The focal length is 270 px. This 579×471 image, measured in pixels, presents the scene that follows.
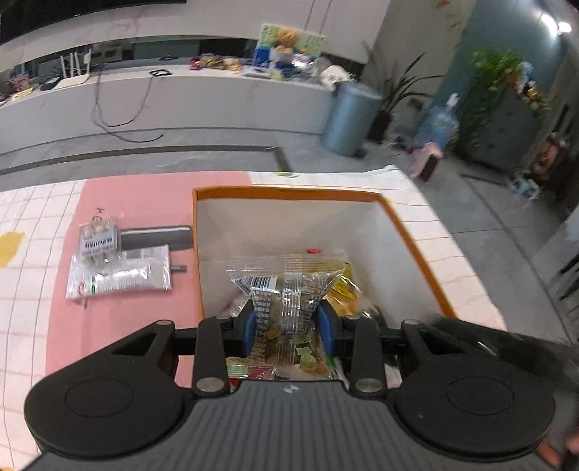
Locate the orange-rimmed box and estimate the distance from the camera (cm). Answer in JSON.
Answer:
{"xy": [416, 250], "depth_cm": 26.6}

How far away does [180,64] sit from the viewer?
47.64 inches

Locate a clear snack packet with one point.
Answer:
[286, 290]

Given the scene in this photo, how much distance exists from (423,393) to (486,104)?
2.72 meters

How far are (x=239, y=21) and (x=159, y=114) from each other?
27.68 inches

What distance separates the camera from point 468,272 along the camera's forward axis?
446 millimetres

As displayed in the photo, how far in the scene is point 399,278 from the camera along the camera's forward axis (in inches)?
11.61

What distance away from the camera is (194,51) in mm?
1224

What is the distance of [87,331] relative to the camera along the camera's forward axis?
21.9cm

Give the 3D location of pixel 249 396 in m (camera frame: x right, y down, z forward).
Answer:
(-0.010, 0.038, 0.058)

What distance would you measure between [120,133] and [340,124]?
1.23 metres

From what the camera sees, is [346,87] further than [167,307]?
Yes

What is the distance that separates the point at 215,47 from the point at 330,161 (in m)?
1.00

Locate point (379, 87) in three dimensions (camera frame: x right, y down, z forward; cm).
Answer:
(63.9, -111.9, 164.0)

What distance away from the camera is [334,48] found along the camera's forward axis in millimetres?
1404

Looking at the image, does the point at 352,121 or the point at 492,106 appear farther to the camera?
the point at 492,106

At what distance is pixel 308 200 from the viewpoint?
0.28 meters

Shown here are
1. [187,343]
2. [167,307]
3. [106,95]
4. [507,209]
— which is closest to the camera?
[187,343]

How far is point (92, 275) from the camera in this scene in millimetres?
250
